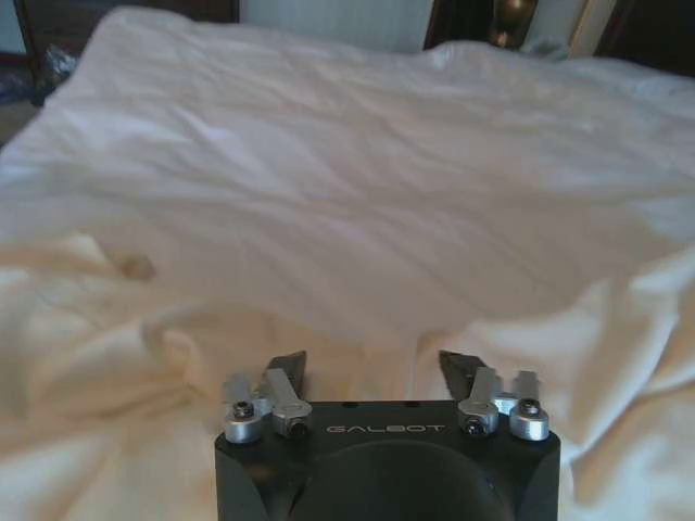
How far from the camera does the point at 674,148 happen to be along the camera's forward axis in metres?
0.81

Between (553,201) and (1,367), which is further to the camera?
(553,201)

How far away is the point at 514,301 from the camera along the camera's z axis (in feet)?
1.22

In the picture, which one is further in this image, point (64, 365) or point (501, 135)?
point (501, 135)

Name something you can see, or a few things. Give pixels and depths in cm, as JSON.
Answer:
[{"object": "clothes", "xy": [110, 359], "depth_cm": 18.7}]

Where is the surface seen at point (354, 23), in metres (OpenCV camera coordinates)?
(0.037, -1.876, 3.282)

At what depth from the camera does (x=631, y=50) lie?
1.90 metres

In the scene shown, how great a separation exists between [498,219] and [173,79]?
598mm

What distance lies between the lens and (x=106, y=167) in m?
0.44

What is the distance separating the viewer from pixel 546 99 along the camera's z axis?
109.6cm

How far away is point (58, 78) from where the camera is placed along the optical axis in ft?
7.63

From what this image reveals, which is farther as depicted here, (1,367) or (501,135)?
(501,135)

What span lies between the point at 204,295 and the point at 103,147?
298mm

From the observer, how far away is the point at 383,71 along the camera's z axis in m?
1.12

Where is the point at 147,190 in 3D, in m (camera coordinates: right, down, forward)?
(-0.196, -0.073, 0.412)

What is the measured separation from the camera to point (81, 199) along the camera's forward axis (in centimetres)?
37.2

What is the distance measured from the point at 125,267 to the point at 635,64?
2.21 m

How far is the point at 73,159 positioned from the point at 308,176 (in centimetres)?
25.4
